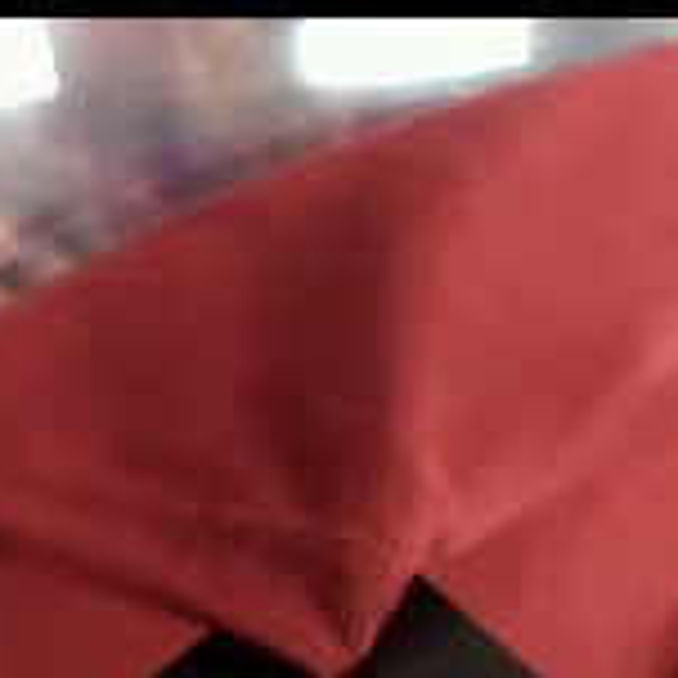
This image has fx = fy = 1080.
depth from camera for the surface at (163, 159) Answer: 0.270 m
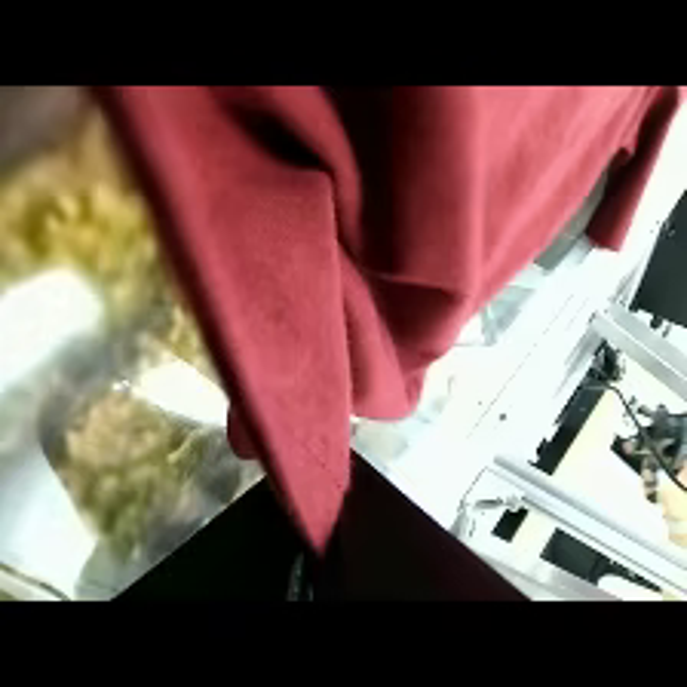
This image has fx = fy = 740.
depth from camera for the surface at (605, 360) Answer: 0.733 m
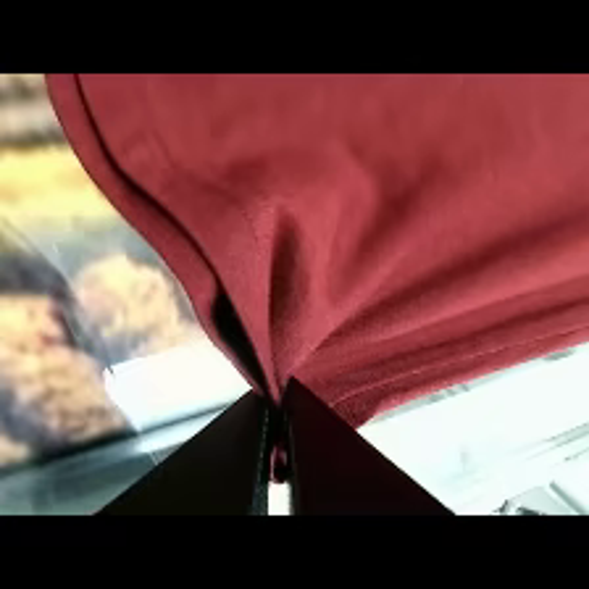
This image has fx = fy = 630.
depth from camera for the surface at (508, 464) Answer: 0.426 m
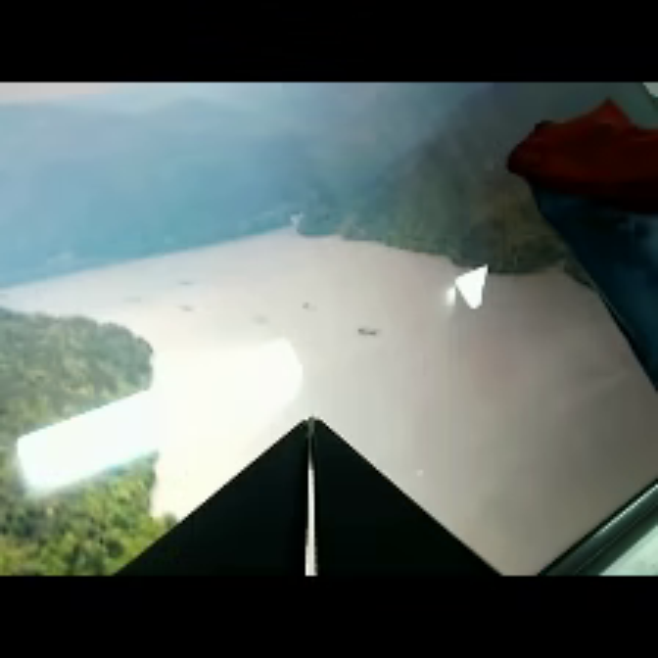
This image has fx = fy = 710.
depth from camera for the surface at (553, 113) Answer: 0.870 m
